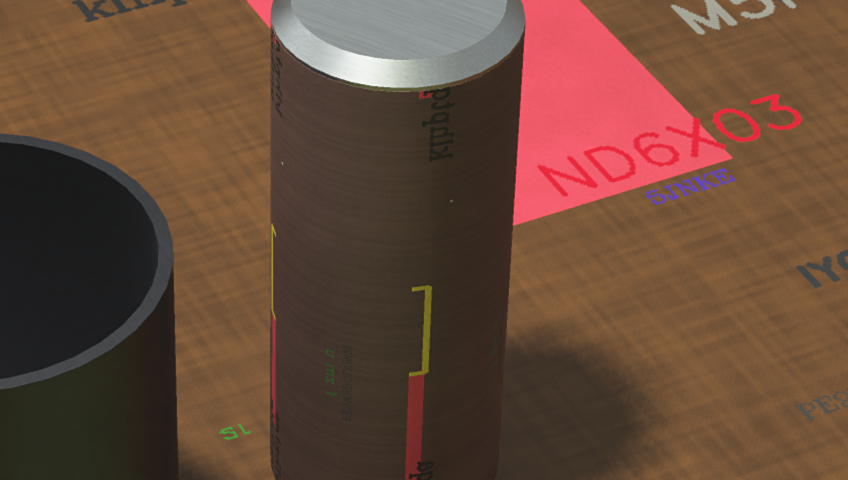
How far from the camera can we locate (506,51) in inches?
25.45

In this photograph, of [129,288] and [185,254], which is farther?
[185,254]

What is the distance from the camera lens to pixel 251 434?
2.450ft

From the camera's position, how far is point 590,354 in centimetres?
77.3

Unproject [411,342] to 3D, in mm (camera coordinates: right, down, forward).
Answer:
(-3, 22, 679)

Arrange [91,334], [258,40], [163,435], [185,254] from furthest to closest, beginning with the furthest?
1. [258,40]
2. [185,254]
3. [91,334]
4. [163,435]

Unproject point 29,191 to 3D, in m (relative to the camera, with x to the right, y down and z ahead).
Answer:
(-0.085, -0.010, 0.677)

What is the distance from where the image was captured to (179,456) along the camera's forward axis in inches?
29.14

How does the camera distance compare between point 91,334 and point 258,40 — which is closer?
point 91,334

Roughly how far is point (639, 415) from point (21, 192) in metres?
0.167

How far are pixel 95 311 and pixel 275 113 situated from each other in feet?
0.213

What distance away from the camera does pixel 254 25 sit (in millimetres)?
879

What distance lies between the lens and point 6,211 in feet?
2.237

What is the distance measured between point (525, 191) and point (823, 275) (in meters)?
0.081

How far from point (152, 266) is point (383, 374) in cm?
5.9

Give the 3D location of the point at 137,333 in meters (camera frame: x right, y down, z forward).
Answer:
(-0.057, 0.019, 0.625)

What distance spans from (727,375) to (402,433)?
108mm

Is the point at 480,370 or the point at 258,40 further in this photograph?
the point at 258,40

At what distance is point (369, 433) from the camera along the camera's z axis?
0.695m

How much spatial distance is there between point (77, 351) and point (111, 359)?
8.2 cm

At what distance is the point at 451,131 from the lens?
646 mm

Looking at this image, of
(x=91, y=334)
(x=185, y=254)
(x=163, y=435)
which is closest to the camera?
(x=163, y=435)

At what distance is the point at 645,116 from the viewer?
0.851 meters
